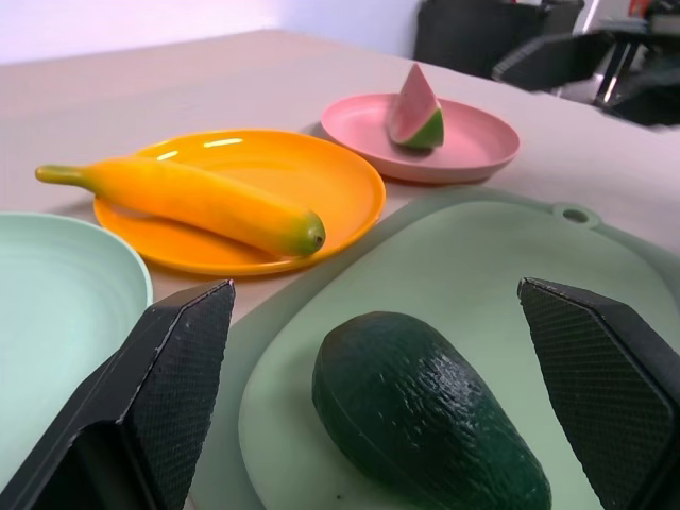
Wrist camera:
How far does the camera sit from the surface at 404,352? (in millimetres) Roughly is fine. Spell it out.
One hundred thirty-seven millimetres
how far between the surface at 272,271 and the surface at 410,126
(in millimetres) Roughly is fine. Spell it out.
Two hundred nineteen millimetres
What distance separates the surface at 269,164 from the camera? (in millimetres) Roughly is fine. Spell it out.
Three hundred fifty-seven millimetres
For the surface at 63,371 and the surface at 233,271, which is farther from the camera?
The surface at 233,271
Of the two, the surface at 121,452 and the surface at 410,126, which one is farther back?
The surface at 410,126
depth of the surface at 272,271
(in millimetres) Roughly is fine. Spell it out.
Two hundred thirty-five millimetres
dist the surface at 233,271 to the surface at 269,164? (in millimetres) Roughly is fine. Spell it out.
One hundred fifty-five millimetres
